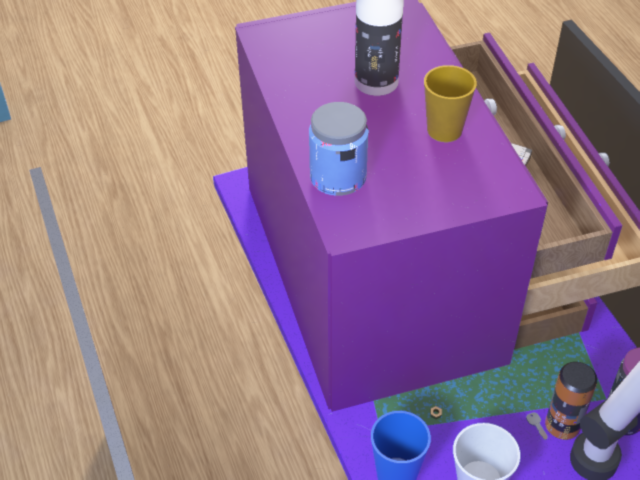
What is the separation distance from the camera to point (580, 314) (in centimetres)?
156.7

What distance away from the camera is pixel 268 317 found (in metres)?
2.532

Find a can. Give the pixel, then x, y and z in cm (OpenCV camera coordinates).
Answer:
(570, 400), at (35.2, 22.6, 140.8)

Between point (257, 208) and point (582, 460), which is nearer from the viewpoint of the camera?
point (582, 460)

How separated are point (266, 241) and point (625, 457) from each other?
0.691 metres

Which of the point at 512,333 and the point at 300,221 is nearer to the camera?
the point at 300,221

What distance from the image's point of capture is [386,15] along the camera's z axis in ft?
4.445

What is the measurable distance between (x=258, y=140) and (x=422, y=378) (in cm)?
45.5

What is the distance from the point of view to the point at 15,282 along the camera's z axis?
261.6cm

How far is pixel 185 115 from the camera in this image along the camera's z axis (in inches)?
120.01

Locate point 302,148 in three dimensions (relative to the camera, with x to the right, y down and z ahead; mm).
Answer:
(-24, -127, 1385)

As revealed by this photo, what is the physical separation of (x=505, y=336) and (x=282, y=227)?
1.248 ft

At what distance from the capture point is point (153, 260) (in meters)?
2.662

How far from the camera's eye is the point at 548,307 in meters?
1.524

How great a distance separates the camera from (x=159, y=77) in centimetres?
317.0

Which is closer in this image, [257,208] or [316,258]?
[316,258]

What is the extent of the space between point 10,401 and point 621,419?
1549 mm

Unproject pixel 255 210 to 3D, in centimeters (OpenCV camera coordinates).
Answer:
(-11.6, -5.3, 180.7)
